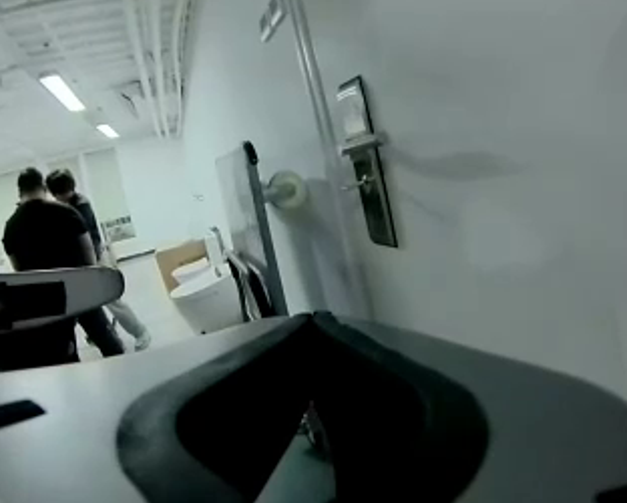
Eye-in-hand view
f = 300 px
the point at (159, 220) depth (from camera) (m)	5.11
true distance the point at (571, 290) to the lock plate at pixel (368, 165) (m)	0.38
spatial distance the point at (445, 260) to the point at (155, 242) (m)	5.58
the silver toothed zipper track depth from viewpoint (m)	No silver toothed zipper track visible.
